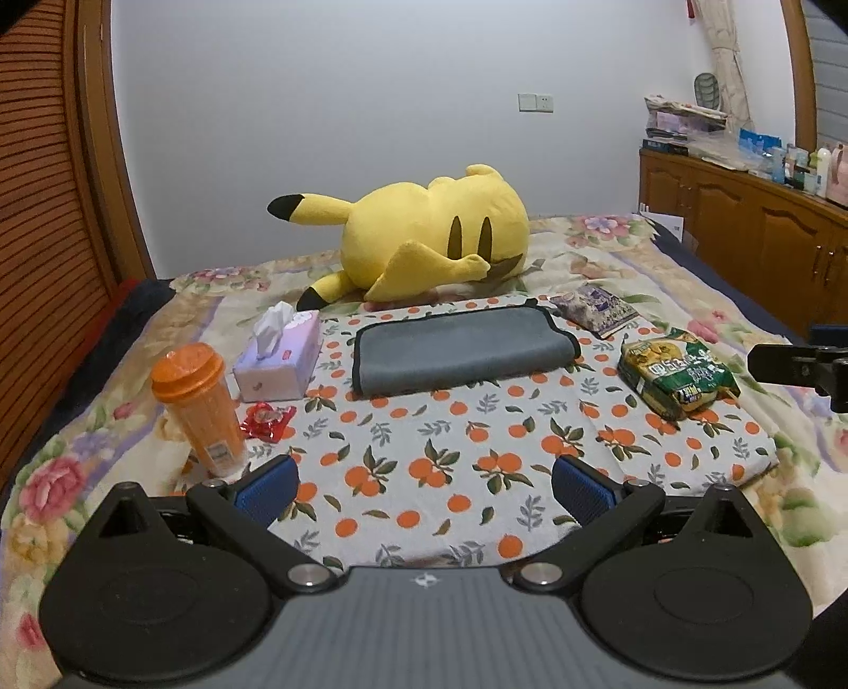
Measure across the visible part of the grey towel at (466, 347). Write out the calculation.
Actual size ≈ 30.9 cm
Edges: (352, 366), (567, 331)
Apparent size = √((567 − 352)² + (366 − 331)²) = 218 px
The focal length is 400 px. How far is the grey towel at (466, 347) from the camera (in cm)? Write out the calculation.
Depth = focal length × actual size / apparent size = 400 × 30.9 / 218 = 56.7 cm
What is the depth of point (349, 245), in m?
0.729
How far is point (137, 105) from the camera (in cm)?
117.6
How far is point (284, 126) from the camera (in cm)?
142.7
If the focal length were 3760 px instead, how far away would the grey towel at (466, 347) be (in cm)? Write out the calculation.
Depth = focal length × actual size / apparent size = 3760 × 30.9 / 218 = 533.0 cm
